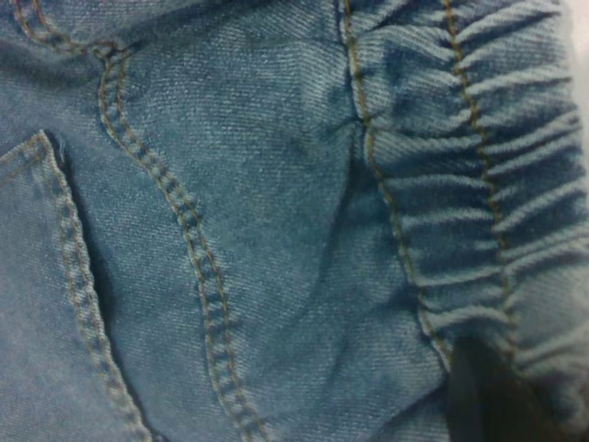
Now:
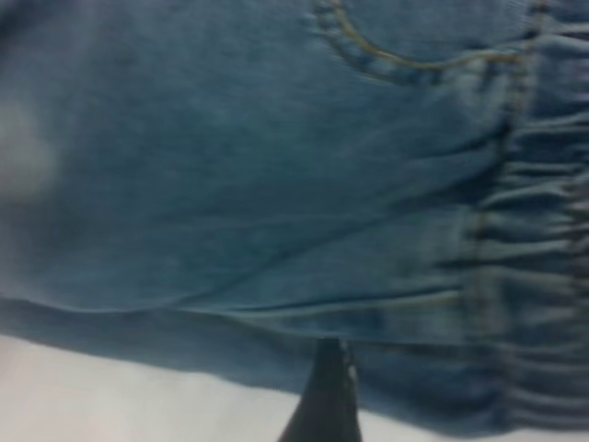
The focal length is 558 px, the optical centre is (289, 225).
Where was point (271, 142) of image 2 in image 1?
out of view
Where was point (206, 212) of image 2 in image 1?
out of view
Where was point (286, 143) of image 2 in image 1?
out of view
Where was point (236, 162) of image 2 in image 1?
out of view
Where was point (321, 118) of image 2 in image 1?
out of view
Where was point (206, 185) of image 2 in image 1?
out of view
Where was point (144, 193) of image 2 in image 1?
out of view
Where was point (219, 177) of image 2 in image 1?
out of view
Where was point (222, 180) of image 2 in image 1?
out of view
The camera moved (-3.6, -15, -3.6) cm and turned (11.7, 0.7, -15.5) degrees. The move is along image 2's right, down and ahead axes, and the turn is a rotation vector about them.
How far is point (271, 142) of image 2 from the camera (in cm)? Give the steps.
Match in image 1: out of view, so can't triangulate
Depth ≈ 22.5 cm
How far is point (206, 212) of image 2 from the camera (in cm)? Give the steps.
Match in image 1: out of view, so can't triangulate
Depth ≈ 23.3 cm
